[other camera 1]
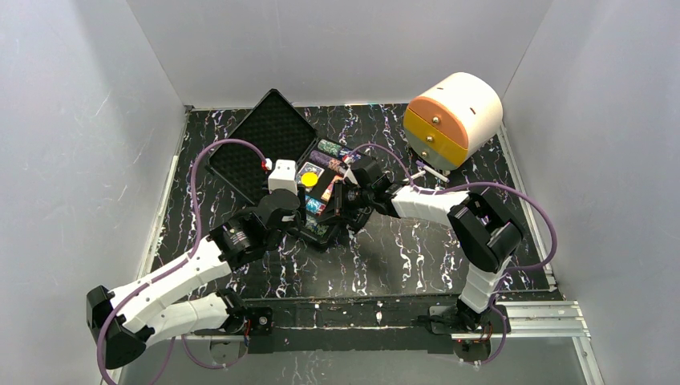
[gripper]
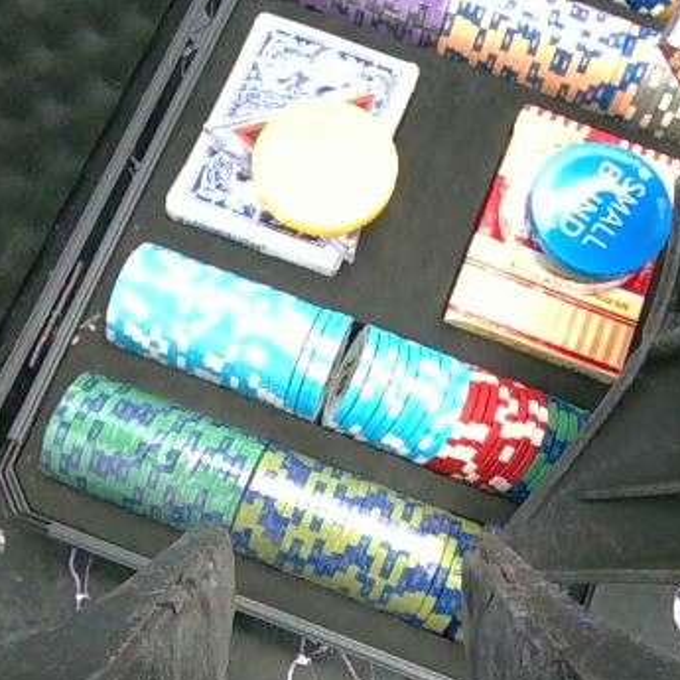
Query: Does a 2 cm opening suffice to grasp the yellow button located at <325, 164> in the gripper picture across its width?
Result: No
